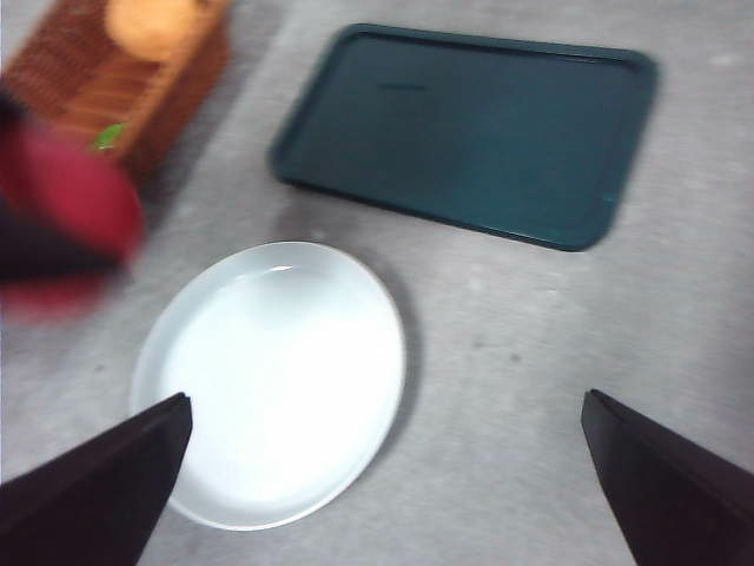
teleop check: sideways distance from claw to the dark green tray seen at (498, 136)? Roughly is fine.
Right 3 in.
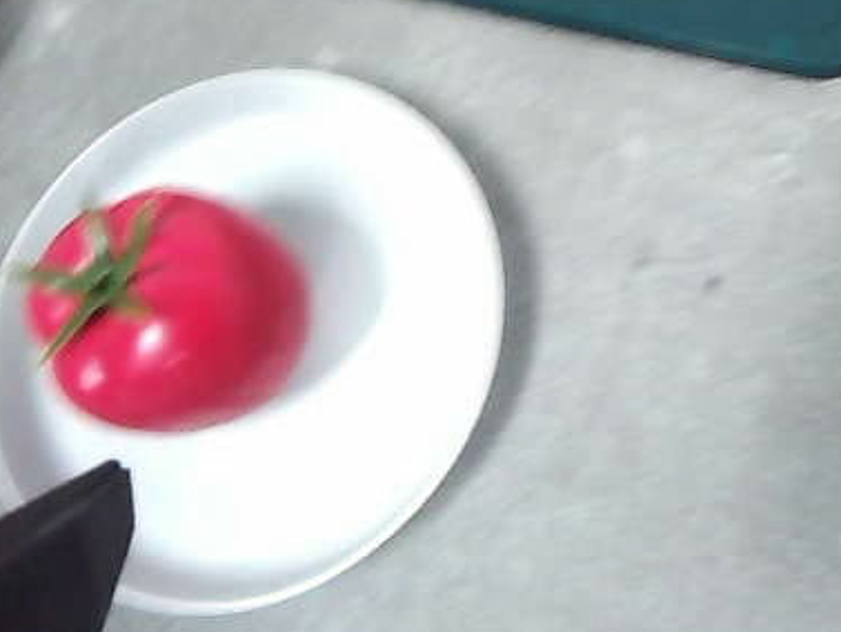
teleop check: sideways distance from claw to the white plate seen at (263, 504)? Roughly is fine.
Left 3 in.
